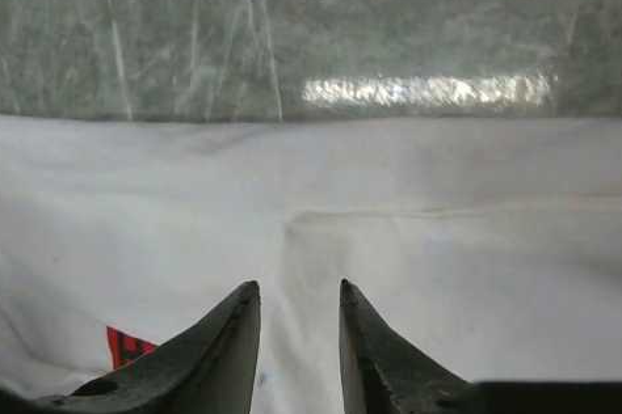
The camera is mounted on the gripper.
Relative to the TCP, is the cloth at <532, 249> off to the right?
yes
